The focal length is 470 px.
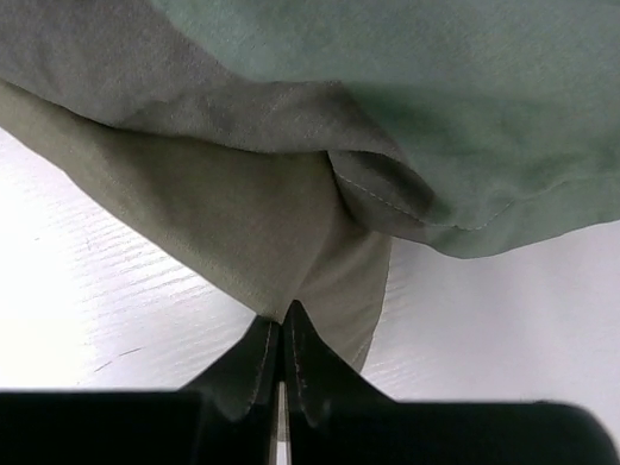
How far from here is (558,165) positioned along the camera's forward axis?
0.415 ft

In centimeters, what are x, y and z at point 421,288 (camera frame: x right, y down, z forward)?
(5.2, 2.6, 21.9)

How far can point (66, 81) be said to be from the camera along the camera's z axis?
11.0 centimetres

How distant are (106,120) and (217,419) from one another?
10.6cm

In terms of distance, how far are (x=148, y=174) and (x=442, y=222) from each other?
0.283ft

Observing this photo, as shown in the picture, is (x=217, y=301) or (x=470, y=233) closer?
(x=470, y=233)

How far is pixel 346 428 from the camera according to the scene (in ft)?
0.11

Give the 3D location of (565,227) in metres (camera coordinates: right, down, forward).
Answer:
(0.083, -0.001, 0.155)

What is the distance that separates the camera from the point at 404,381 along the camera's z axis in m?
0.23

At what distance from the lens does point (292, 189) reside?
0.465ft

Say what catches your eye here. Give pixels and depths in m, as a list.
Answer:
- tabletop [48, 265]: 0.220 m

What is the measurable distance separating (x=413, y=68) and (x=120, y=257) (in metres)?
0.16

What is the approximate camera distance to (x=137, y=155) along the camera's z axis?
12.7 cm

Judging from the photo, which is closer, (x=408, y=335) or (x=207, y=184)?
(x=207, y=184)

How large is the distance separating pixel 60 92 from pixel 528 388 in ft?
0.77

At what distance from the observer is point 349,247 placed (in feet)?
0.55

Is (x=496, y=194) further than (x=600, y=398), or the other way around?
(x=600, y=398)

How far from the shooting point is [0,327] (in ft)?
0.75
